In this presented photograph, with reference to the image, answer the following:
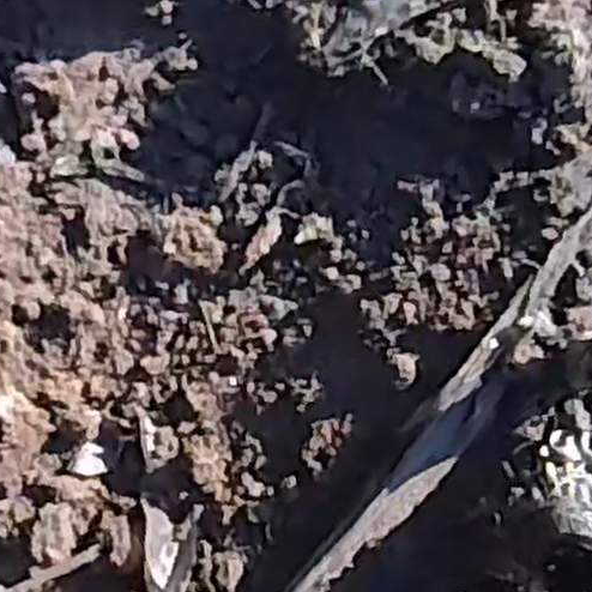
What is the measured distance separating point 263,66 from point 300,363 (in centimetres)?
17.0

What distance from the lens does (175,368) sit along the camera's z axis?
548mm

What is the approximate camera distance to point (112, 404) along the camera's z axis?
21.84 inches

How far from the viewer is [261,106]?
0.555 meters

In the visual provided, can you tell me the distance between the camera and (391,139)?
1.765 feet

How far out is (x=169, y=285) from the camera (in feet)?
1.815

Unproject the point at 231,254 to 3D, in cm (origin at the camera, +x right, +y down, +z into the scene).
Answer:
(-3.5, -2.3, 54.4)

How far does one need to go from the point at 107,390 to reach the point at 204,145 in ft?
0.499

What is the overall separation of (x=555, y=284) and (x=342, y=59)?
0.530 ft

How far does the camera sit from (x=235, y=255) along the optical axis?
1.774ft

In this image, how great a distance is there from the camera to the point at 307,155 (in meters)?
0.544

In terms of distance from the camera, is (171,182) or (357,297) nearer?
(357,297)

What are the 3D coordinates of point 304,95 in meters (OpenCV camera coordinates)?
(0.006, -0.113, 0.550)

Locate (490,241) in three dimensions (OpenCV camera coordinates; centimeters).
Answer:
(10.0, -2.8, 48.9)

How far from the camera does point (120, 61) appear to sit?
1.855 ft

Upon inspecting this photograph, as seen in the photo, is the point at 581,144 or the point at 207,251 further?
the point at 207,251

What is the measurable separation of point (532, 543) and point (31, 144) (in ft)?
1.152

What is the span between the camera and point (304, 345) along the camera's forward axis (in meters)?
0.526

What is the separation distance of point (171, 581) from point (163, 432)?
3.29 inches

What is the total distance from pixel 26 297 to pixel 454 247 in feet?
0.794

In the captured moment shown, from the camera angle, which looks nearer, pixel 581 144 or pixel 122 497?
pixel 581 144
